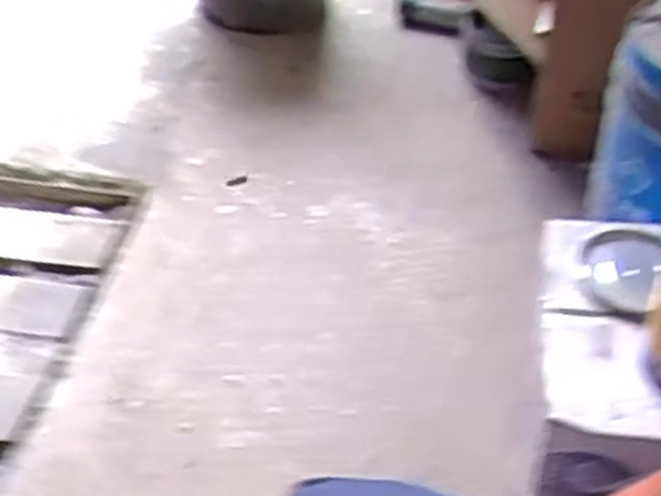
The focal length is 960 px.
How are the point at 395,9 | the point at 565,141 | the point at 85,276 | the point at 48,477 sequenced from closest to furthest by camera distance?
the point at 48,477
the point at 85,276
the point at 565,141
the point at 395,9

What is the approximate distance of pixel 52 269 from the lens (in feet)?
4.689

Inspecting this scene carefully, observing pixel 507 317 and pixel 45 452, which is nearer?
pixel 45 452

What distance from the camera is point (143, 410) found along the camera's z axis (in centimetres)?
122.6

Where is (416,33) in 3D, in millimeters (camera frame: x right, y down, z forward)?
(176, -438, 1956)

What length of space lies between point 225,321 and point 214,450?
218 millimetres

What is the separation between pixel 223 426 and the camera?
1214 millimetres

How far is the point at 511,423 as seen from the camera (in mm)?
1244

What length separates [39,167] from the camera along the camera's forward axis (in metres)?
1.640

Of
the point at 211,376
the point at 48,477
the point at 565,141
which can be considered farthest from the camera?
the point at 565,141

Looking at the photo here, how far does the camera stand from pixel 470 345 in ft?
4.279

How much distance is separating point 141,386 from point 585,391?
22.42 inches

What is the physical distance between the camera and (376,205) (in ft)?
5.121

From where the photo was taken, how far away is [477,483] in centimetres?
120.1

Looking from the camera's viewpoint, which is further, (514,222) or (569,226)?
(514,222)

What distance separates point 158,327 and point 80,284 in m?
0.154

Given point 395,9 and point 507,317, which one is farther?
point 395,9

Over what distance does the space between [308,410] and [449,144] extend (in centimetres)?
58.4

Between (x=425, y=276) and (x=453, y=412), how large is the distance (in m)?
0.258

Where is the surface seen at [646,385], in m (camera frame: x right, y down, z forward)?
(0.340, 0.148, 1.022)

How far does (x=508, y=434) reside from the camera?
4.056 ft

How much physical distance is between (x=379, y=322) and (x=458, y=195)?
0.310 m

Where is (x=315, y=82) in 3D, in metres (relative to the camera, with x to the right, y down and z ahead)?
(-0.028, -0.312, 1.813)
